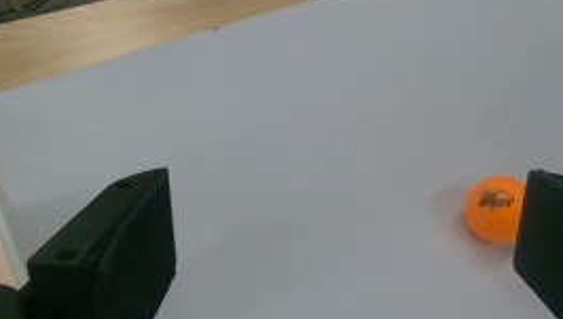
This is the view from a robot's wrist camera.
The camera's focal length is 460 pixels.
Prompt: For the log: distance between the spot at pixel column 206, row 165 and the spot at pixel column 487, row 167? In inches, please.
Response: Straight-line distance, the spot at pixel column 206, row 165 to the spot at pixel column 487, row 167: 7.7 in.

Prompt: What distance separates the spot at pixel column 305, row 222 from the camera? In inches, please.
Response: The estimated depth of the spot at pixel column 305, row 222 from the camera is 10.8 in.

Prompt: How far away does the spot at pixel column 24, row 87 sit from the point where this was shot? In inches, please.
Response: From the look of it, the spot at pixel column 24, row 87 is 12.8 in from the camera.

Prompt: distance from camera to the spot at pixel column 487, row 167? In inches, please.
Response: From the look of it, the spot at pixel column 487, row 167 is 12.5 in from the camera.

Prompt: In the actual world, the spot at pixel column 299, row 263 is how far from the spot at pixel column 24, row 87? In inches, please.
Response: Between the spot at pixel column 299, row 263 and the spot at pixel column 24, row 87, the distance is 8.9 in.

